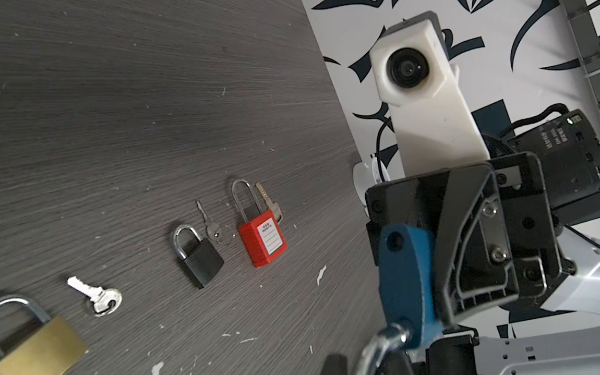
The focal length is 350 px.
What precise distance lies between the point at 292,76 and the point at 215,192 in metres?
0.279

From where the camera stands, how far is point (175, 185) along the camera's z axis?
33.8cm

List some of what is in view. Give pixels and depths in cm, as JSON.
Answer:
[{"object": "shackle", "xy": [382, 346], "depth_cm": 9.0}]

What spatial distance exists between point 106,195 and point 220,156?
12.6 cm

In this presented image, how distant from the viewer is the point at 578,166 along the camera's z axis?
202 mm

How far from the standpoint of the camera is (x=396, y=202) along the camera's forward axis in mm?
178

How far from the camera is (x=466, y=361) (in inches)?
16.41

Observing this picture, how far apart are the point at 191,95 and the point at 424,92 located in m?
0.282

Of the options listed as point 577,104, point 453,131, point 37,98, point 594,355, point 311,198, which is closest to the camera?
point 453,131

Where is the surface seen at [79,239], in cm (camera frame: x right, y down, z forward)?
(-14.4, 3.2, 26.5)

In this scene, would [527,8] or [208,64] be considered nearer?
[208,64]

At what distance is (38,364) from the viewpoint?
223 millimetres

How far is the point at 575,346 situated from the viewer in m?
0.355

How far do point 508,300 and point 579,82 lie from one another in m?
0.597

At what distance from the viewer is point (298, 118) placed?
55.2 cm

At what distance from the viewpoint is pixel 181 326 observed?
0.302 m

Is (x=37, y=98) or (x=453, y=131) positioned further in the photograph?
(x=37, y=98)

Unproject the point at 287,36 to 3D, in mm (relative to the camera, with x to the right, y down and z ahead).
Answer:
(-17, -242, 602)
